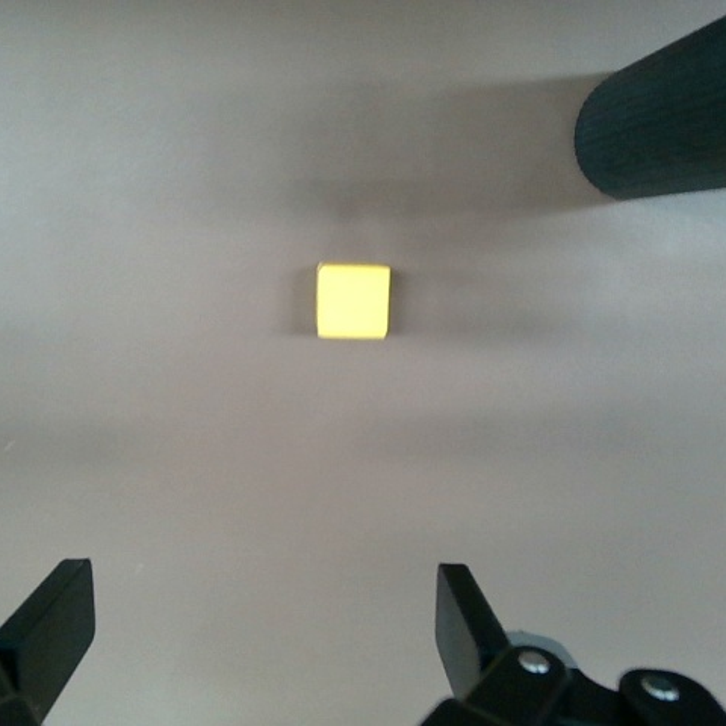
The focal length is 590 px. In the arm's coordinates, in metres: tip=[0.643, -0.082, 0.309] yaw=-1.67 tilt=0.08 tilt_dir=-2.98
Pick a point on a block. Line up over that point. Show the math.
Block: at (356, 301)
Where the gripper would land: (284, 365)
Offset right in the image ≈ 0.052 m
Offset up in the image ≈ 0.055 m
Image right, in the arm's axes = (cos(yaw), sin(yaw)) = (cos(-1.67), sin(-1.67)) = (-0.099, -0.995)
Image up, in the arm's axes = (-sin(yaw), cos(yaw)) = (0.995, -0.099)
Move = offset right × image right + offset up × image up = 0.052 × (-0.099, -0.995) + 0.055 × (0.995, -0.099) = (0.050, -0.057) m
Goal = tip + move = (0.643, -0.082) + (0.050, -0.057) = (0.693, -0.139) m
Distance to move = √(0.050² + (-0.057)²) = 0.076 m
Lined up to begin with (within 0.02 m)? 0.076 ≥ 0.02, so no
